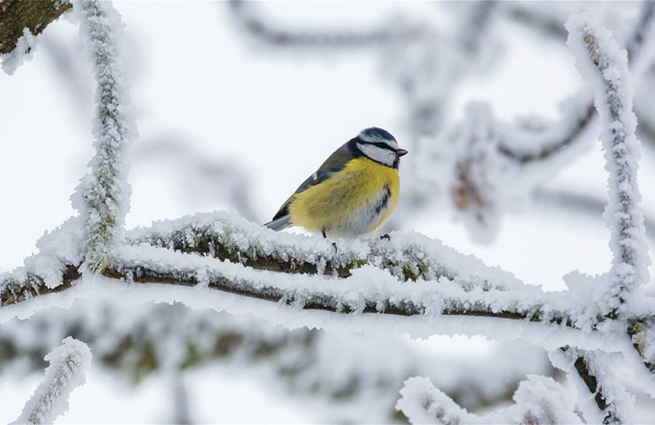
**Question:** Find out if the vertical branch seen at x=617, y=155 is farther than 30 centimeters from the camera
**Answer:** Yes.

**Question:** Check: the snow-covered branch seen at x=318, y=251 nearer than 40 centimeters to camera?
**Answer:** No.

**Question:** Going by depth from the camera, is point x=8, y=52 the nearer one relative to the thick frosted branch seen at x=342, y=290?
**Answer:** No.

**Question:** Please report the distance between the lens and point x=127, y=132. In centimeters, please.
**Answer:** Approx. 68.0 centimeters.

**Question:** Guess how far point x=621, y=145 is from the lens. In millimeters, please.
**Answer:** Approx. 707 millimeters.

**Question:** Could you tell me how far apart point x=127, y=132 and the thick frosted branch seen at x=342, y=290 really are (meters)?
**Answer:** Approx. 0.168 meters.

